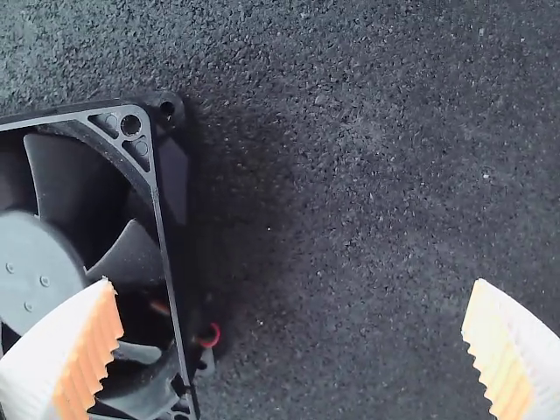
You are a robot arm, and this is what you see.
Let me know the depth of the surface at [46, 157]. (in inches) Round it.
4 in
Is the surface at [105, 180] more remote from the camera than the surface at [206, 199]? (Y/N)
N
Find out if the surface at [353, 23] is farther than 2 in from the camera
(Y/N)
Y
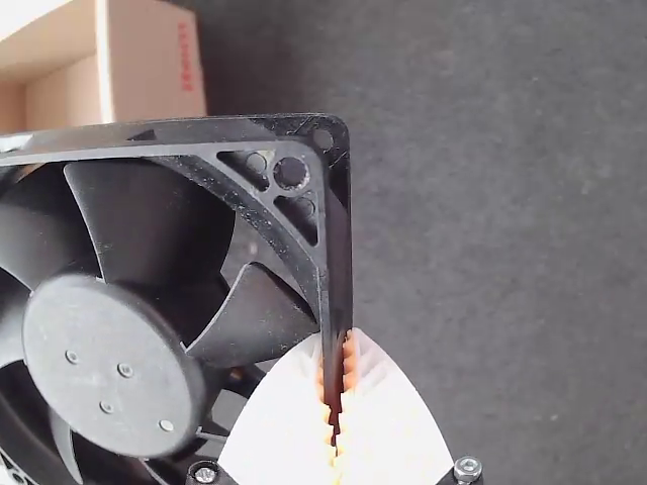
Let me know the depth of the surface at [429, 262]. (in inches) Round it.
11 in
Is the surface at [21, 83] more remote from the camera than the surface at [602, 288]? (Y/N)
Y
Find out if the surface at [483, 205] is farther than 5 in from the camera
(Y/N)
Y
